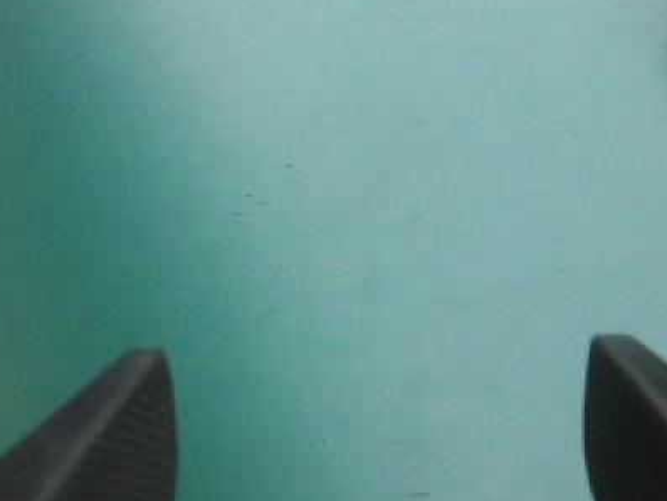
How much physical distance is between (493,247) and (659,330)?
0.094m

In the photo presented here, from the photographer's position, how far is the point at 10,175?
1.671 feet

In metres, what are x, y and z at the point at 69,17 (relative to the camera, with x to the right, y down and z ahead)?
(-0.180, -0.160, 0.569)

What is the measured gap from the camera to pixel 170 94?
1.731 ft

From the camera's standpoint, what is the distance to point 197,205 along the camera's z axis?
0.485 meters

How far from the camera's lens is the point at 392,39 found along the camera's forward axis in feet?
1.746

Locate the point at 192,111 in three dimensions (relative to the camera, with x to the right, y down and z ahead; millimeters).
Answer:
(-88, -87, 519)

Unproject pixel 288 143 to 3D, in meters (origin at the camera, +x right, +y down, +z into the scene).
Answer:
(-0.027, -0.065, 0.500)

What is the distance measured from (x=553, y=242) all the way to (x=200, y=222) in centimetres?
19.9

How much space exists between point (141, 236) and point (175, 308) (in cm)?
5.2

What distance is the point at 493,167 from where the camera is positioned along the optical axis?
1.566ft

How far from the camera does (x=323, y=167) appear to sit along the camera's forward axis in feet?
1.605

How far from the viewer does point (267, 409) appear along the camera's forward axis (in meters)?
0.423

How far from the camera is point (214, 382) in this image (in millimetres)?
433

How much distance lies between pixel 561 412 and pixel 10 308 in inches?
11.61

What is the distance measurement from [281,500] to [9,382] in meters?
0.156

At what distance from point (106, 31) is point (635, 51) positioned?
0.347 m

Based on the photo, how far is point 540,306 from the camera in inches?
17.07
